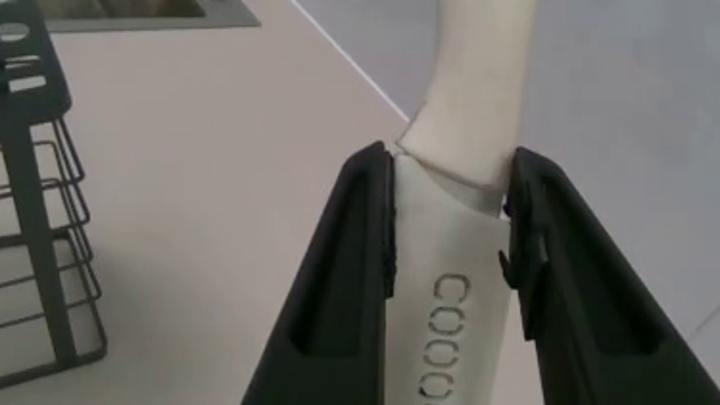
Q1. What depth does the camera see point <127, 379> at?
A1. approximately 42.3 centimetres

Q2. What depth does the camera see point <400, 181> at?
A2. approximately 11.6 centimetres

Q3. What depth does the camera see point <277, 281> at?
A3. approximately 50.2 centimetres

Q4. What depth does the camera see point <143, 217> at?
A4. approximately 51.6 centimetres

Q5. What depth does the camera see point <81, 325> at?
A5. approximately 44.0 centimetres

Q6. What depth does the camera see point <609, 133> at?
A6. approximately 51.4 centimetres

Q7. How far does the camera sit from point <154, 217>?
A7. approximately 51.8 centimetres

